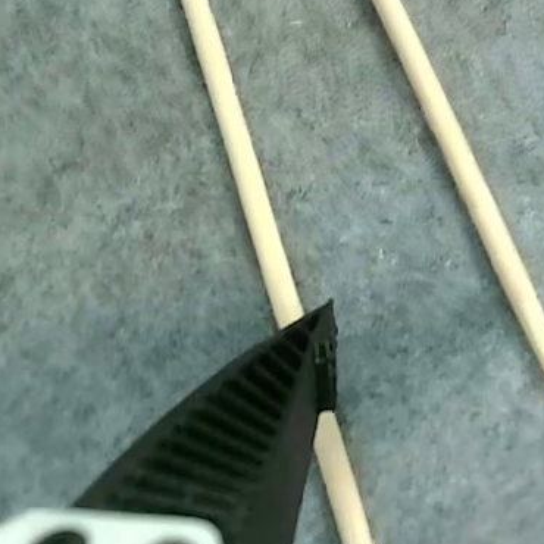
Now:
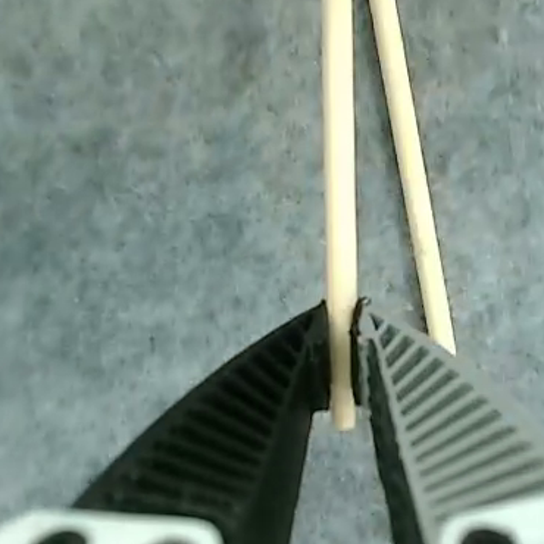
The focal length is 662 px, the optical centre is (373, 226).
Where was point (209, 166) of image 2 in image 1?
out of view
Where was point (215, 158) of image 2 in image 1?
out of view
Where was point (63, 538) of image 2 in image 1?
on the gripper
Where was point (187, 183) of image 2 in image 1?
out of view
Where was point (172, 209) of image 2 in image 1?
out of view
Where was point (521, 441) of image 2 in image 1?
on the gripper
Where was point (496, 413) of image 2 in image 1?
on the gripper
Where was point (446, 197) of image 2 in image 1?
hidden
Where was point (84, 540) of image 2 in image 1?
on the gripper
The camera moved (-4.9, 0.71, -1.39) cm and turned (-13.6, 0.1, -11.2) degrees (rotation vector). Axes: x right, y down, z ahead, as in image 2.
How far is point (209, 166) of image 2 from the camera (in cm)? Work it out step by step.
In image 1: out of view, so can't triangulate
Estimated depth ≈ 15.3 cm
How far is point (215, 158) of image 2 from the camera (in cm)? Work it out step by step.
In image 1: out of view, so can't triangulate
Estimated depth ≈ 15.3 cm
